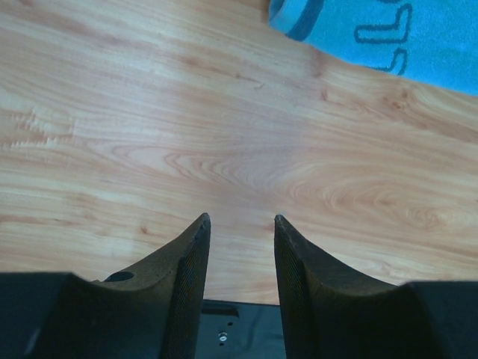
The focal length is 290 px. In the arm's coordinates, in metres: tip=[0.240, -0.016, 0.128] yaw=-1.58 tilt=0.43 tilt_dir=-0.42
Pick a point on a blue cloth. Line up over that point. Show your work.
Blue cloth: pixel (420, 40)
Going straight down, the gripper lands at: (218, 144)
Gap right in the image ≈ 0.161 m
Gap up in the image ≈ 0.082 m
Image right, in the arm's axes = (cos(yaw), sin(yaw)) = (cos(-1.58), sin(-1.58)) = (-0.009, -1.000)
Image up, in the arm's axes = (-sin(yaw), cos(yaw)) = (1.000, -0.009)
Move = gap right * image right + gap up * image up = 0.161 * (-0.009, -1.000) + 0.082 * (1.000, -0.009) = (0.081, -0.162) m
New position = tip + move = (0.240, -0.016) + (0.081, -0.162) = (0.321, -0.178) m
Length of the move = sqrt(0.081^2 + (-0.162)^2) = 0.181 m
Lined up before moving (within 0.02 m)? 0.181 >= 0.02, so no
